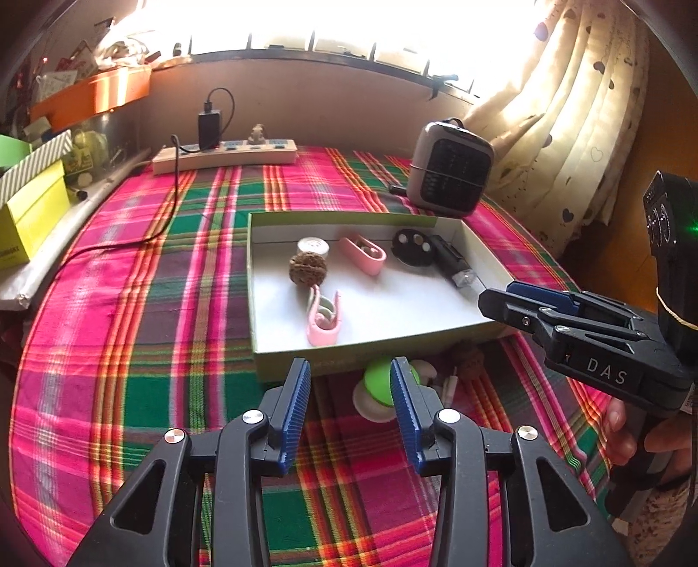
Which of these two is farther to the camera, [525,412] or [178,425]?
[525,412]

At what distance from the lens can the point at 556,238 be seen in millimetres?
748

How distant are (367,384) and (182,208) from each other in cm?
29.0

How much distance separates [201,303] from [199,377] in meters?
0.06

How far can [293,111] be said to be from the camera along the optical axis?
1.592 ft

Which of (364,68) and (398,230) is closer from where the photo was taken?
(398,230)

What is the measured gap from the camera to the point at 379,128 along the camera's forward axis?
54.7cm

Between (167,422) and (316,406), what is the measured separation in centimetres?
9.7

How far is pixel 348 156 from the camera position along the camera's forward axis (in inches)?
19.43

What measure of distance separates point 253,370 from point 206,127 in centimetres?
39.8

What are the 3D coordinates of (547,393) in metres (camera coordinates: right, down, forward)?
(0.186, 0.091, 0.190)

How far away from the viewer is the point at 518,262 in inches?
13.36

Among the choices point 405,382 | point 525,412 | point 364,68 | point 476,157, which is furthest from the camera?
point 364,68

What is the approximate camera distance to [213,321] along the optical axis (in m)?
0.18

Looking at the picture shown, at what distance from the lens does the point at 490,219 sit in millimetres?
426

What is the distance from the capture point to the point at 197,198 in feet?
0.95

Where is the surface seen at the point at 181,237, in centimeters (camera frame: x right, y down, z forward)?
(-17.3, -6.1, 23.4)
